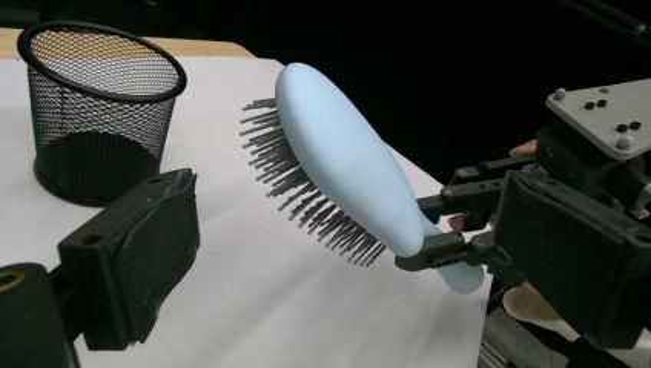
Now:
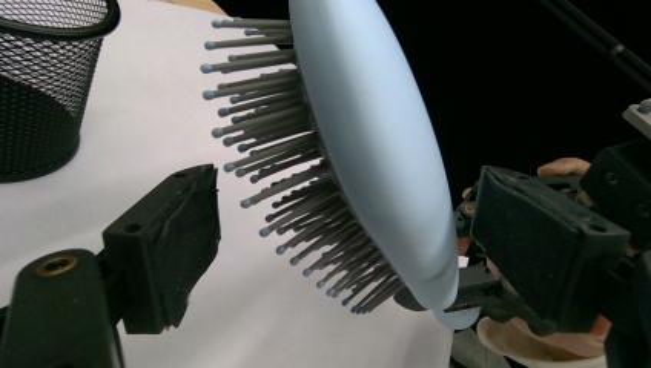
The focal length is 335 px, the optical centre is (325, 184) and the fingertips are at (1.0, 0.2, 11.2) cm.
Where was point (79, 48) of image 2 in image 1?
[157, 107]
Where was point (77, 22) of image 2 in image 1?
[155, 90]
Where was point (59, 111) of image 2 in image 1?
[143, 153]
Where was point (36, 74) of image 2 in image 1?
[130, 127]
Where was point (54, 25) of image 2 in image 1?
[141, 94]
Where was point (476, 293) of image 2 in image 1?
[453, 252]
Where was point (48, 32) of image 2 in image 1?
[137, 99]
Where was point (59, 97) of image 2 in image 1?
[144, 143]
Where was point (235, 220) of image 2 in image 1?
[275, 222]
